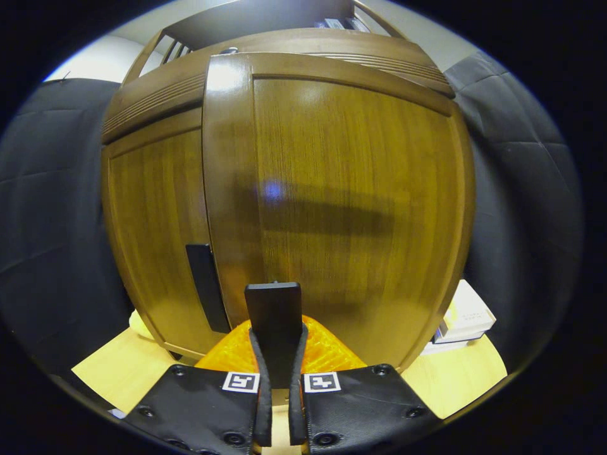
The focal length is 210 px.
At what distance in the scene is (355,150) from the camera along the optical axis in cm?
12.5

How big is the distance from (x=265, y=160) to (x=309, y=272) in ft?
0.323

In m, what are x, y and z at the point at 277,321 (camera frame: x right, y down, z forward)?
(-0.014, 0.064, 0.108)

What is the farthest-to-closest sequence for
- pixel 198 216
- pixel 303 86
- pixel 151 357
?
pixel 151 357, pixel 198 216, pixel 303 86

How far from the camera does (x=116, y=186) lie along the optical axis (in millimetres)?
145

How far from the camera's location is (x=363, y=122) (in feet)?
0.389

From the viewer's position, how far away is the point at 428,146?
122 millimetres

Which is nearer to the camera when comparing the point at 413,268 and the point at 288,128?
the point at 288,128

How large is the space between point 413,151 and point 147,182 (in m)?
0.225

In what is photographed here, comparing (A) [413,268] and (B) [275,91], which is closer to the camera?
(B) [275,91]

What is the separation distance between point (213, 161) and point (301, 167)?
0.201 feet

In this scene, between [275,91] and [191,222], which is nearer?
[275,91]

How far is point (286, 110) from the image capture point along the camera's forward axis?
11.7 cm

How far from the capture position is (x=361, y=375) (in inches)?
2.42

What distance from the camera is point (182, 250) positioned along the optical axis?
158 millimetres

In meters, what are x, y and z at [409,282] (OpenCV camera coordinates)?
(0.096, 0.055, 0.158)

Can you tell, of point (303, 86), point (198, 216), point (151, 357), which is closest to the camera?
point (303, 86)

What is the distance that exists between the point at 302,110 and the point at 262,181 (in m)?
0.064

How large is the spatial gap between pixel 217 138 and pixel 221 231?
0.251 ft

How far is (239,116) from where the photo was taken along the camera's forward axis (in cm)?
11.5

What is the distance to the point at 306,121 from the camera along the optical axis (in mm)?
119

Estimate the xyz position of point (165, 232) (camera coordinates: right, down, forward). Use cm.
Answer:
(-12.6, 0.5, 15.5)

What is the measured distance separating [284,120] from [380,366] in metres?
0.168
